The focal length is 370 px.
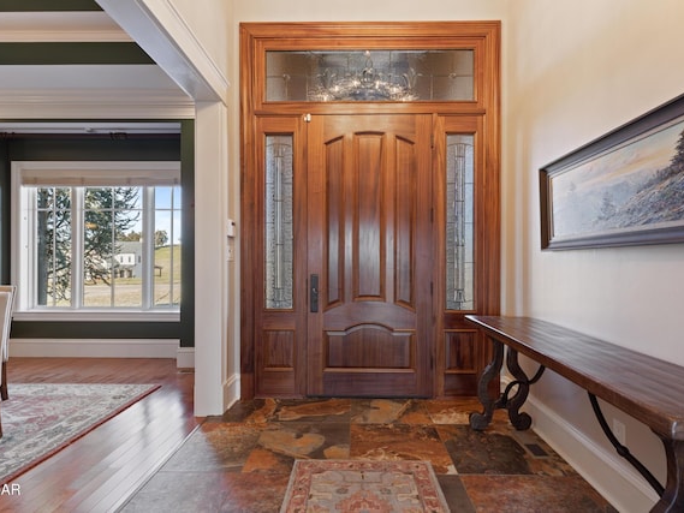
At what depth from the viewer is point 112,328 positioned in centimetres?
468

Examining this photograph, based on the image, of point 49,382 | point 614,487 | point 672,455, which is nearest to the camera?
point 672,455

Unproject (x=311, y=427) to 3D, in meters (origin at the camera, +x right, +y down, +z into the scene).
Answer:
(-0.21, 1.20, 2.60)

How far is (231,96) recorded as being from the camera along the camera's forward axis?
10.1 ft

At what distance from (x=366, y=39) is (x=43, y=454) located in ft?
12.2

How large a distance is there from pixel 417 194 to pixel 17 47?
389 centimetres

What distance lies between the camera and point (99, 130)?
14.9 feet

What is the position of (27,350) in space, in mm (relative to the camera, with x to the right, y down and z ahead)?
(-3894, 1161, 4679)

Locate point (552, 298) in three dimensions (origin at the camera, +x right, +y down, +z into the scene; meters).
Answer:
(1.37, 0.27, 2.38)

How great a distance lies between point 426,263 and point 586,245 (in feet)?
4.17

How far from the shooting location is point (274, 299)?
10.4 ft

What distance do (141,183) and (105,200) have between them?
61 centimetres

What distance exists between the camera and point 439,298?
3.06m

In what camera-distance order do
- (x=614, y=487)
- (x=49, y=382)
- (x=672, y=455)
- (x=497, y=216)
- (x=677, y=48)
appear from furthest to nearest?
1. (x=49, y=382)
2. (x=497, y=216)
3. (x=614, y=487)
4. (x=677, y=48)
5. (x=672, y=455)

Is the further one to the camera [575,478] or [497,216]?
[497,216]

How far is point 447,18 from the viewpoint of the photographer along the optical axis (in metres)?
3.08

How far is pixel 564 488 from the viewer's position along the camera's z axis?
6.20 feet

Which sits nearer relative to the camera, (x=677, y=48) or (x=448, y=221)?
(x=677, y=48)

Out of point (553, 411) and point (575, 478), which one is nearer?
point (575, 478)

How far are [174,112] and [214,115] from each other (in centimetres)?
168

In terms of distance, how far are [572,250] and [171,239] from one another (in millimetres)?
4480

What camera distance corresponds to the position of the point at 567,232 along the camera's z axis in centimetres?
216

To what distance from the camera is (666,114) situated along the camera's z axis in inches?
56.6
